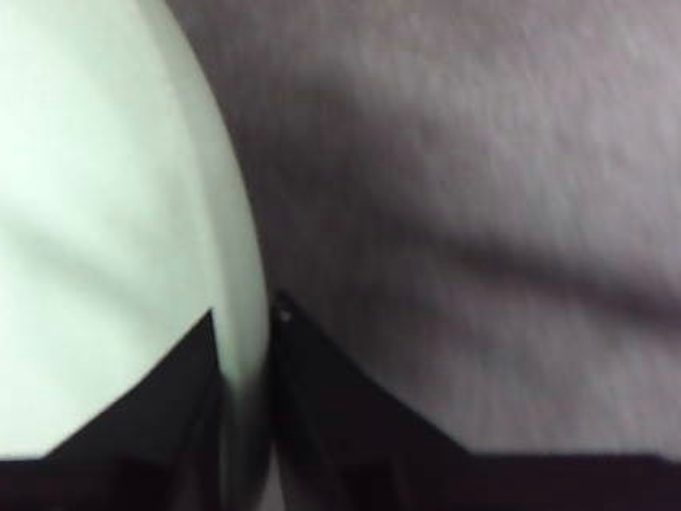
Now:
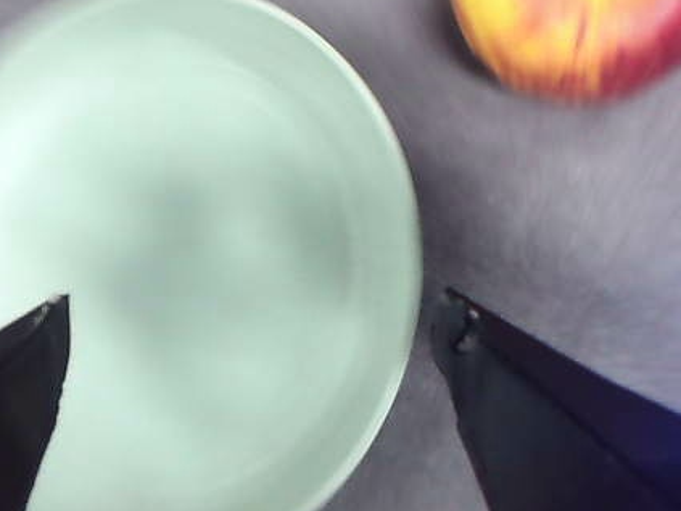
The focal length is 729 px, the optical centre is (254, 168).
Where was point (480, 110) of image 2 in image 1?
out of view
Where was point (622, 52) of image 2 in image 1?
out of view
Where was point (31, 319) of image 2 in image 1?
on the gripper
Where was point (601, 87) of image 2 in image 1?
out of view
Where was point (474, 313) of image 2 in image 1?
on the gripper
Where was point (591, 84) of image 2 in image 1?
out of view
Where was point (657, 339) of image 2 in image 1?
out of view
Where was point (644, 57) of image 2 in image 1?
out of view
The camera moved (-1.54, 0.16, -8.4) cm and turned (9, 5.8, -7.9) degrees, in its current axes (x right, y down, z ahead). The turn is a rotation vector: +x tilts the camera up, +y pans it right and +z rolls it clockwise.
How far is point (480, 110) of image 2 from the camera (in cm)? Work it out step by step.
Same point in image 1: out of view, so can't triangulate
Estimated depth ≈ 24.4 cm
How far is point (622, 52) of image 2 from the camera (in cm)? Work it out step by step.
Same point in image 1: out of view, so can't triangulate
Estimated depth ≈ 17.8 cm
